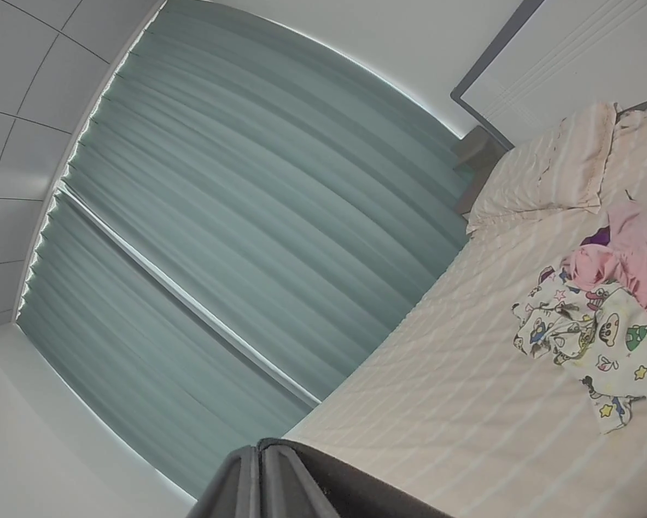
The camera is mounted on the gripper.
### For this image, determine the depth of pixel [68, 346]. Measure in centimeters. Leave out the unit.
172.7

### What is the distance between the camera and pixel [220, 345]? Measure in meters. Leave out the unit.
1.702

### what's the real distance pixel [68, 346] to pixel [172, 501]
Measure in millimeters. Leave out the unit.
1666

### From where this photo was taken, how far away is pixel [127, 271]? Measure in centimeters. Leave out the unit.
168.5

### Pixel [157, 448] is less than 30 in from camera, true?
no

